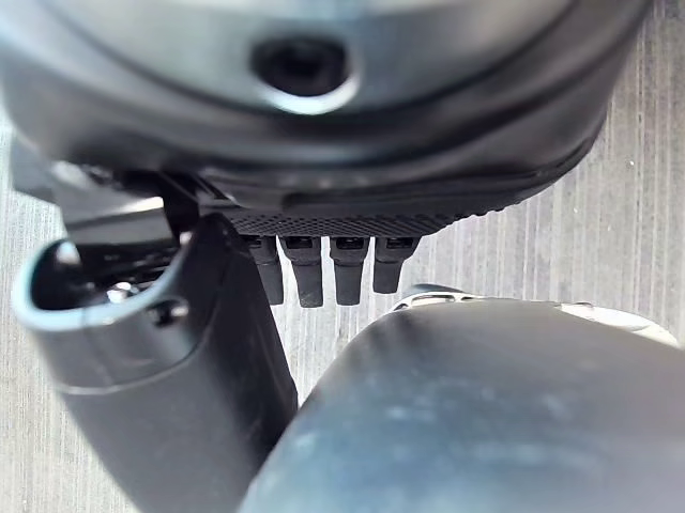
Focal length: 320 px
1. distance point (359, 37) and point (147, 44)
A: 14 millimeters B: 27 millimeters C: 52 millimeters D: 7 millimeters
B
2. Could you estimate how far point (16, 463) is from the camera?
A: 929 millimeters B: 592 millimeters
B
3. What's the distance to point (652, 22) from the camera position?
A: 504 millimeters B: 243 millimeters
A
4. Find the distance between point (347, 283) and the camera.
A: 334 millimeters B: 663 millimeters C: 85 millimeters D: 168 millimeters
D
